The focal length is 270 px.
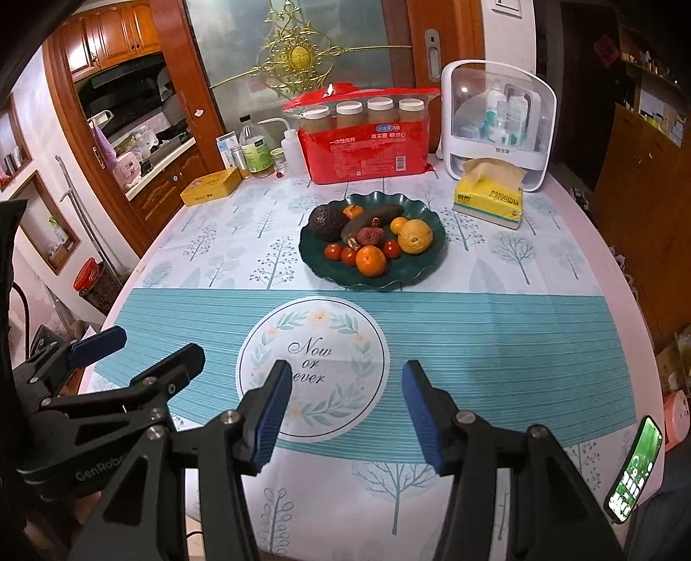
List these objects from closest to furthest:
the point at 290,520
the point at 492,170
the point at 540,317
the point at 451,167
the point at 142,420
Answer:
the point at 142,420 → the point at 290,520 → the point at 540,317 → the point at 492,170 → the point at 451,167

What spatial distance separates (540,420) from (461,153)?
51.1 cm

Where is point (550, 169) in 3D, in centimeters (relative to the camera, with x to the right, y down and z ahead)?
(63.3, -39.5, 56.1)

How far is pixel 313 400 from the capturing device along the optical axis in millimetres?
291

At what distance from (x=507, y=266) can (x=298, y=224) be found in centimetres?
39.2

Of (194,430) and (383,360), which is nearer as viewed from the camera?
(194,430)

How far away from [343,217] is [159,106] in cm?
247.9

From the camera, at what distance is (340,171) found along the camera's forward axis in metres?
0.555

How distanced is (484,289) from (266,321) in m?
0.322

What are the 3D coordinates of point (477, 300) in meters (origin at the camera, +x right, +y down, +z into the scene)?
(0.184, 0.005, 0.339)

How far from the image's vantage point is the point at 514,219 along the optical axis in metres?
0.395

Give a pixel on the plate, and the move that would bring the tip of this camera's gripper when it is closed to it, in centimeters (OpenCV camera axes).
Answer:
[417, 274], offset (9.6, -6.7, 22.1)

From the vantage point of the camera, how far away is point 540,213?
0.435 meters

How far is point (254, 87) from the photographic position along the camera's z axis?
558 millimetres

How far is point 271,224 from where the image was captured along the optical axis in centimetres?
52.1

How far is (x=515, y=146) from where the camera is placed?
1.330 ft

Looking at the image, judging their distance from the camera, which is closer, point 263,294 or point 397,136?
point 263,294

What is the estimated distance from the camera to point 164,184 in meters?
1.258
